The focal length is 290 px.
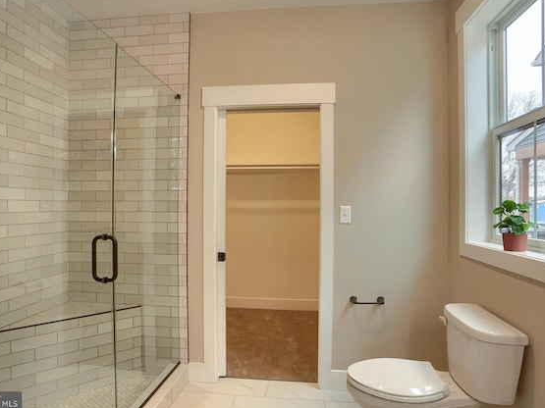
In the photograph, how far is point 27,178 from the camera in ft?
6.19

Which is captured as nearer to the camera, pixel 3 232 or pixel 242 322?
pixel 3 232

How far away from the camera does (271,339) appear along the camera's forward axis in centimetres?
266

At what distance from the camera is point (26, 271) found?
1.87 metres

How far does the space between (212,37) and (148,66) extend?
50 centimetres

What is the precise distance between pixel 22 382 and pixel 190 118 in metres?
1.89

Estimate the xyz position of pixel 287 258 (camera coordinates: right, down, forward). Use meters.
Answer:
(0.17, 0.63, 3.34)

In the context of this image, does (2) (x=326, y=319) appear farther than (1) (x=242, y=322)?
No

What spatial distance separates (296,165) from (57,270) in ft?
7.68

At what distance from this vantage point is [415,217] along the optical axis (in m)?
1.90

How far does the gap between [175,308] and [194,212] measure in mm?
697

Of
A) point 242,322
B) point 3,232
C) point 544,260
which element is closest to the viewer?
point 544,260

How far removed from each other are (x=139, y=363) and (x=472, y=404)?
188 centimetres

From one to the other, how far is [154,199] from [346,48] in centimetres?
167

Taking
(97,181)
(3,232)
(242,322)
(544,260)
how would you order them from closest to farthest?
(544,260)
(3,232)
(97,181)
(242,322)

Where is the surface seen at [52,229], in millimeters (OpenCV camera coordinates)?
(-1576, 179, 2037)

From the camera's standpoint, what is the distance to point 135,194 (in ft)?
6.59

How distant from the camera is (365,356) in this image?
1913mm

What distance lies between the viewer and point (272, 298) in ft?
11.1

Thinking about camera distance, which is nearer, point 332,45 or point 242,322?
point 332,45

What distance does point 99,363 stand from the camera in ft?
5.96

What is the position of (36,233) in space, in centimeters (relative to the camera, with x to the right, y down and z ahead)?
(-161, 20, 194)

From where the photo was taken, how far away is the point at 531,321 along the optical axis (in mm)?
1161
